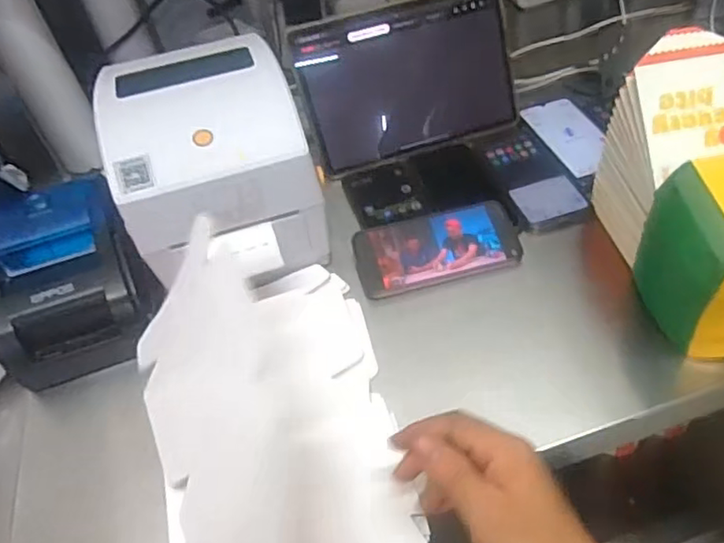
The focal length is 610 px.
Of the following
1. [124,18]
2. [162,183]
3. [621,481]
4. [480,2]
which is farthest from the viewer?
[621,481]

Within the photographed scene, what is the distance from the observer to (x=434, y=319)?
22.17 inches

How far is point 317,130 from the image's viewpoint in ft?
2.39

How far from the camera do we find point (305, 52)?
698mm

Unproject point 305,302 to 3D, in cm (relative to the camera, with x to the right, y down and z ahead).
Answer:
(-5.0, 3.1, 58.3)

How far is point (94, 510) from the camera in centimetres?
51.6

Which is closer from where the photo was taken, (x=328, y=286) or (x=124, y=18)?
(x=328, y=286)

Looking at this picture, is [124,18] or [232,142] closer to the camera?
[232,142]

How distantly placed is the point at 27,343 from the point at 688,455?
982 mm

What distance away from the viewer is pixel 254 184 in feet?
1.78

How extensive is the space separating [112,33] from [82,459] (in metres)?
0.57

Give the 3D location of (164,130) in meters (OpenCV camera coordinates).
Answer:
(-0.167, -0.120, 0.559)

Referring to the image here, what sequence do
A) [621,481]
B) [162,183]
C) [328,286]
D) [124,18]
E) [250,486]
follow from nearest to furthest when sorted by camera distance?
[250,486] < [162,183] < [328,286] < [124,18] < [621,481]

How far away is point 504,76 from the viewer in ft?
2.40

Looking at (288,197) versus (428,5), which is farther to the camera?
(428,5)

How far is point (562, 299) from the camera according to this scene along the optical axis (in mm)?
567

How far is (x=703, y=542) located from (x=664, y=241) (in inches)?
29.73

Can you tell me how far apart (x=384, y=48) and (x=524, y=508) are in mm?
538

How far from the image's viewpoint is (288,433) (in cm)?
48.4

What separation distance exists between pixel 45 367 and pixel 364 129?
41.4 centimetres

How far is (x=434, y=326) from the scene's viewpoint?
55.8 cm

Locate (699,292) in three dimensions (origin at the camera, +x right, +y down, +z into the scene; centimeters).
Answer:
(26.4, 1.6, 44.6)

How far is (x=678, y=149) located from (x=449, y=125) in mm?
306
